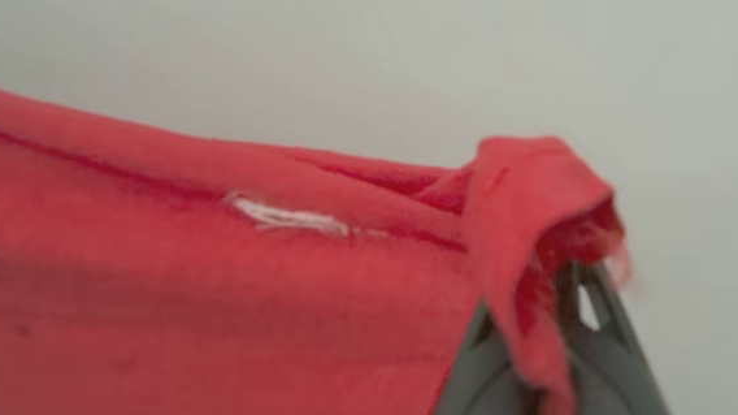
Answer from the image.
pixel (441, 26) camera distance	326 mm
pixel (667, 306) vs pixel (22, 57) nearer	pixel (667, 306)
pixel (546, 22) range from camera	306 mm
